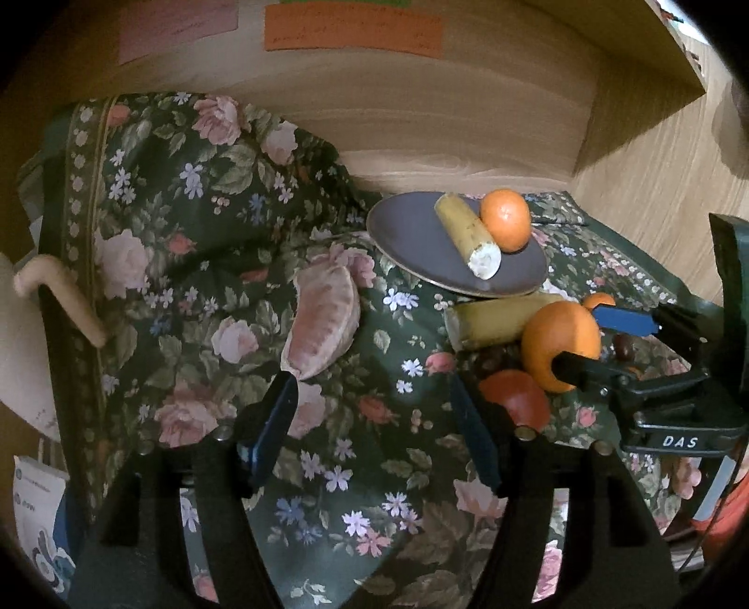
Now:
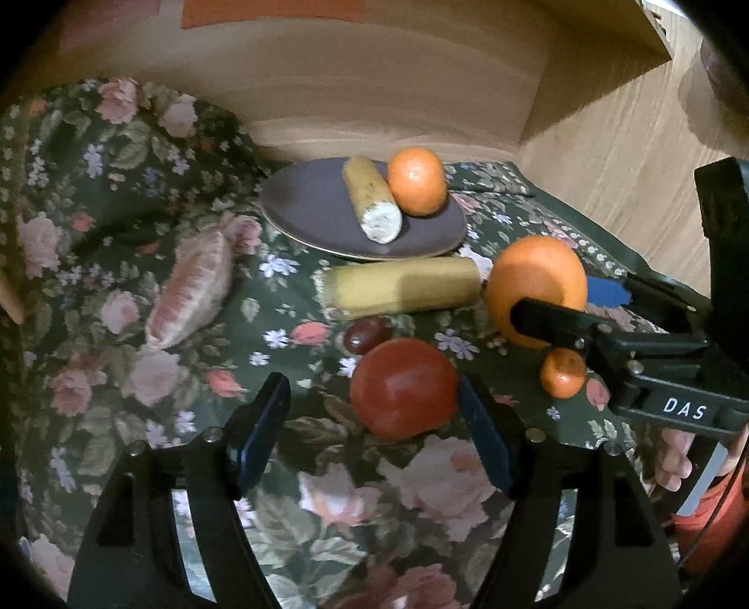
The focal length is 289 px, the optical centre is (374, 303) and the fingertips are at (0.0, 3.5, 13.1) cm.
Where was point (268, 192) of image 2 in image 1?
[377, 226]
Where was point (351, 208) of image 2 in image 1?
[452, 245]
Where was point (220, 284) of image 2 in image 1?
[355, 317]
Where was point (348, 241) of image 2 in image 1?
[456, 277]
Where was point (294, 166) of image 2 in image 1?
[388, 199]
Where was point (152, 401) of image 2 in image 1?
[301, 433]
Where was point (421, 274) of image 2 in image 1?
[531, 310]
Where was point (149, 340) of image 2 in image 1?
[289, 372]
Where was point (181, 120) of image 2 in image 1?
[280, 146]
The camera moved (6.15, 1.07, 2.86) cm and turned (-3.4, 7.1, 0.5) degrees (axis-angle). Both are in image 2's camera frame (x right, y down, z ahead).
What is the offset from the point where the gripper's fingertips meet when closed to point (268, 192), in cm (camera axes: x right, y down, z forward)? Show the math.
In image 1: (377, 226)
Lens distortion: too large to triangulate
Depth by eye ~ 23.6 cm
Right of the camera ~ -9.7 cm
Down from the camera ~ -10.1 cm
From the fingertips = (right, down, depth) - fingertips = (-9.7, -10.1, 23.6) - (0.0, 3.5, 13.1) = (-9.7, -13.6, 10.5) cm
Between the fingers? no
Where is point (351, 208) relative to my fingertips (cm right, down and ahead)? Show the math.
In image 1: (452, 245)
Lens distortion: small
With the camera's turn undone = (452, 245) rotated by (3.4, -7.1, -0.5) degrees = (415, 228)
Disparity in x = 415 - 351 = 64 px
Pixels from centre = 415 - 374 = 41 px
Depth = (focal length * move right - pixels from centre * move ahead) / disparity = (289 * 6.15 - 41 * 2.86) / 64 = (1777.35 - 117.26) / 64 = 1660.09 / 64 = 25.9 cm
Right of the camera ~ -2.2 cm
Down from the camera ~ -8.8 cm
From the fingertips = (right, down, depth) - fingertips = (-2.2, -8.8, 25.9) - (0.0, 3.5, 13.1) = (-2.2, -12.3, 12.8) cm
Between the fingers? no
